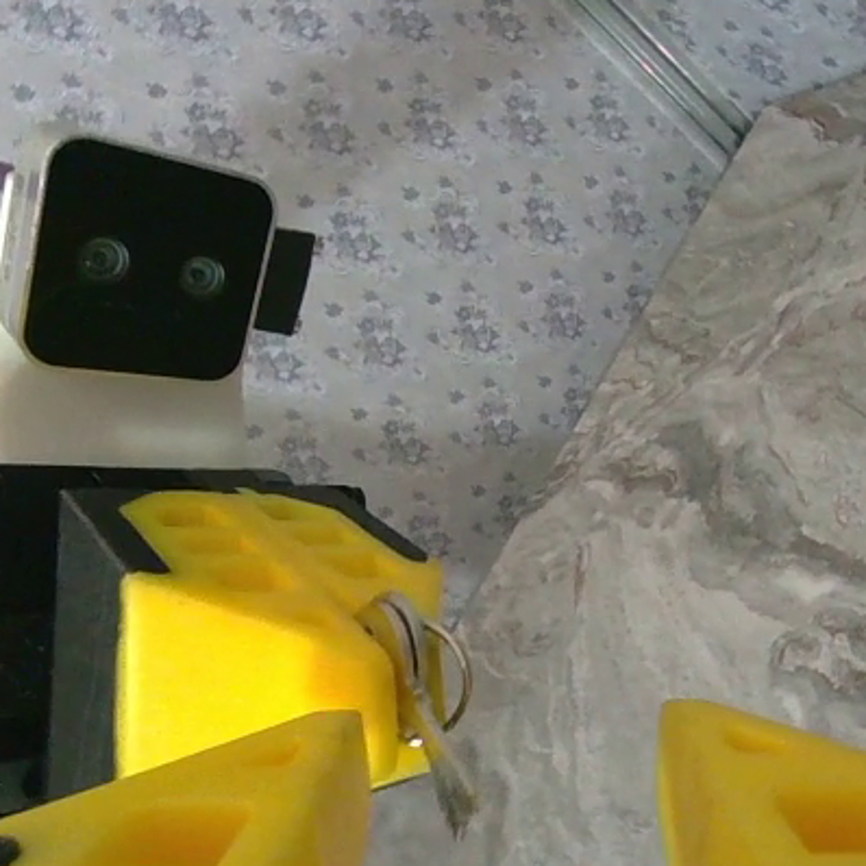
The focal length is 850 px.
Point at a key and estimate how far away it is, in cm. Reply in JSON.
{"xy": [392, 619], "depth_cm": 10.9}
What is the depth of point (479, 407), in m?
0.751
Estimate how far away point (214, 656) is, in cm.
10.5
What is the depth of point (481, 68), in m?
0.720
